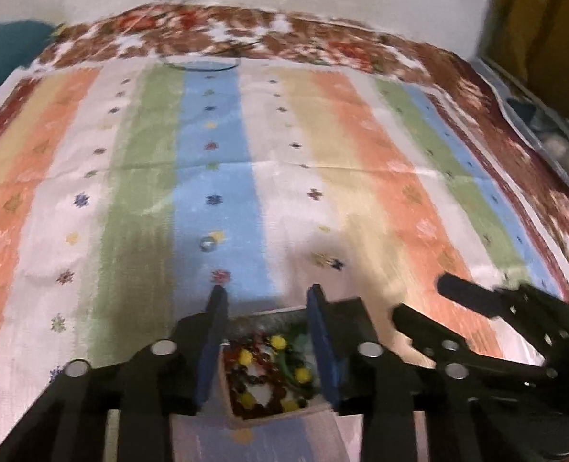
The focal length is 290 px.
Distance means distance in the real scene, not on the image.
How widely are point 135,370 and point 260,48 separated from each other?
850mm

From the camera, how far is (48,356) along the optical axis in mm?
209

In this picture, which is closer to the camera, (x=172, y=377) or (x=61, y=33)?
(x=172, y=377)

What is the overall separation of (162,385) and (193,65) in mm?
723

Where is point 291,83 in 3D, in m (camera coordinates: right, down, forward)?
(0.020, -0.347, 0.631)

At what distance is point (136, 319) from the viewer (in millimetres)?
265

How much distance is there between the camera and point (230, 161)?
43.4 cm

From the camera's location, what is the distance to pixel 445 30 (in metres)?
0.90

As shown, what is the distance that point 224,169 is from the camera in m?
0.42

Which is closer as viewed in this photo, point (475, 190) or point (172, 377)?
point (172, 377)

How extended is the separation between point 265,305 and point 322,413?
0.13m

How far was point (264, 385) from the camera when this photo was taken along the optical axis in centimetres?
25.7

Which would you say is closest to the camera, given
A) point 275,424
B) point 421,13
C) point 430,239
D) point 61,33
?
point 275,424

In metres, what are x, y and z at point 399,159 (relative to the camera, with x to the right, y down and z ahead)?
(0.229, -0.139, 0.536)

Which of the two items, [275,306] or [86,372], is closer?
[86,372]

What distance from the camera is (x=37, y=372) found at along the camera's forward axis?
19.4 cm

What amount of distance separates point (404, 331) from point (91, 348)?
28.0cm

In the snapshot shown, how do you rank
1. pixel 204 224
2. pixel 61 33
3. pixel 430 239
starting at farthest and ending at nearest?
pixel 61 33, pixel 430 239, pixel 204 224

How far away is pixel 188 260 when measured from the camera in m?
0.32

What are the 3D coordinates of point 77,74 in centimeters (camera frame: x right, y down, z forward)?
(-50.7, -38.7, 51.4)

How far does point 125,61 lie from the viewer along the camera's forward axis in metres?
0.57

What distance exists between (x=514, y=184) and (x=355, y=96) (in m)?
0.51

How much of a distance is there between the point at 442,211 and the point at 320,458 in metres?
0.44
